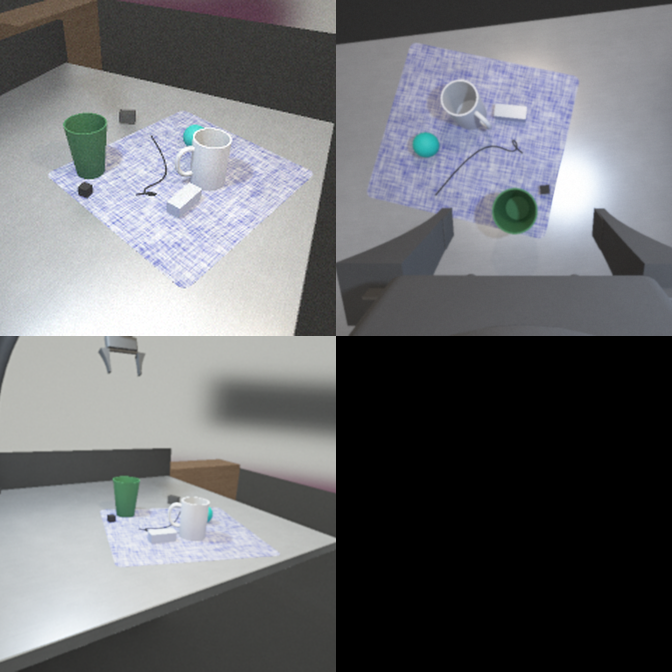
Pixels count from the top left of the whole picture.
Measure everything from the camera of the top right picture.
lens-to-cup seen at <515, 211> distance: 553 mm
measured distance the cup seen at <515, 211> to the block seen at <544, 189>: 83 mm
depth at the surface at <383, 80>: 624 mm
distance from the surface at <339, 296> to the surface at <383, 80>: 504 mm
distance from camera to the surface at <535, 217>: 440 mm
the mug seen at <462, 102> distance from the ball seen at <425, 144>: 136 mm
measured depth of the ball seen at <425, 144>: 537 mm
